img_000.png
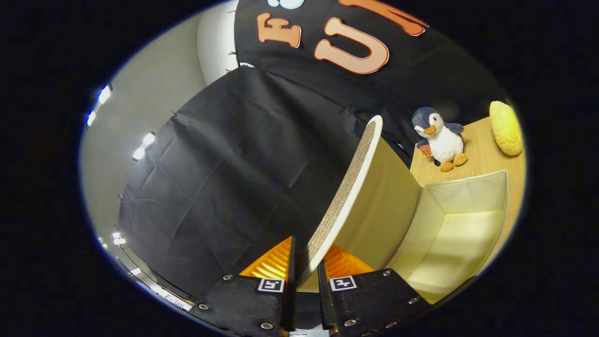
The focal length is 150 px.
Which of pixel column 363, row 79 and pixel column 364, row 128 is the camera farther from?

The farther one is pixel column 364, row 128.

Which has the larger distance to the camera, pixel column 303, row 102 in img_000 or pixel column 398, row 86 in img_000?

Pixel column 303, row 102 in img_000.

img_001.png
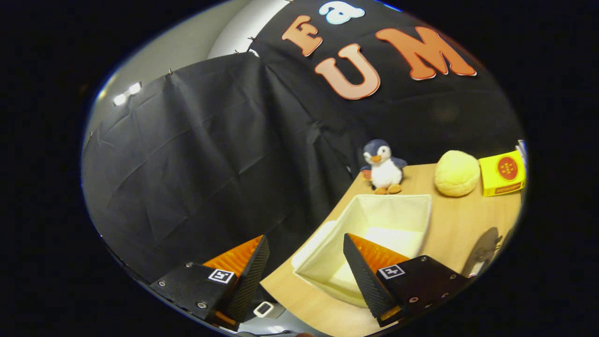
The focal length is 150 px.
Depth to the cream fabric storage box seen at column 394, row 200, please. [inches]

The cream fabric storage box seen at column 394, row 200 sits about 12.0 inches away.

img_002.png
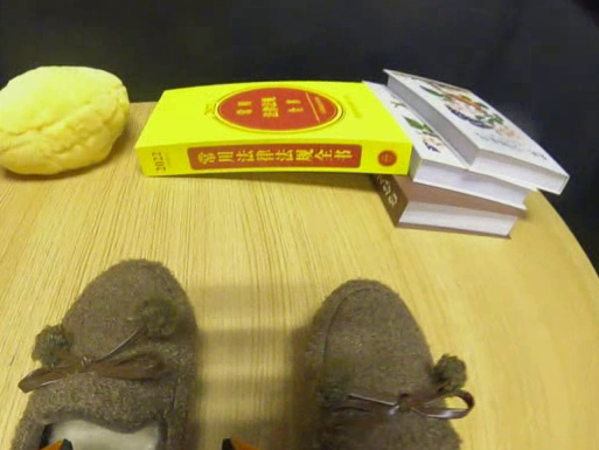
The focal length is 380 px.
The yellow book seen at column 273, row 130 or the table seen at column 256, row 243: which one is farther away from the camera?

The yellow book lies farther out.

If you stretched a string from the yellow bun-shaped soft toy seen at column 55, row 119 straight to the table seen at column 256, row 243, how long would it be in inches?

Estimated: 9.3 inches.

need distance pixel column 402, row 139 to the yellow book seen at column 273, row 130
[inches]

Around 5.0 inches, point to point.

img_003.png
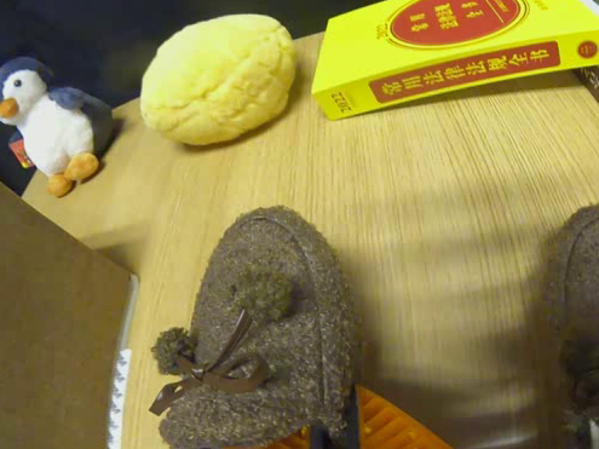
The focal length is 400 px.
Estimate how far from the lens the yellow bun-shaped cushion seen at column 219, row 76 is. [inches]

I'd estimate 13.1 inches.

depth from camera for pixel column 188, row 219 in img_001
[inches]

22.6 inches or so.

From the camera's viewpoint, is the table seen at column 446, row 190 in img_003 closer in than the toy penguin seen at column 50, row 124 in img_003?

Yes.

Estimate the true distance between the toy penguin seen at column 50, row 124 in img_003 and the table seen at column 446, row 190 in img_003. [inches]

Around 19.7 inches, point to point.

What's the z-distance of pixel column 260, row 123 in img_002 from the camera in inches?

Its depth is about 15.1 inches.

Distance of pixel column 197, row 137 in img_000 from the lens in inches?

About 28.8 inches.

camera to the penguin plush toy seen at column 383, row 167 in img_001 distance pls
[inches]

Roughly 20.3 inches from the viewpoint.

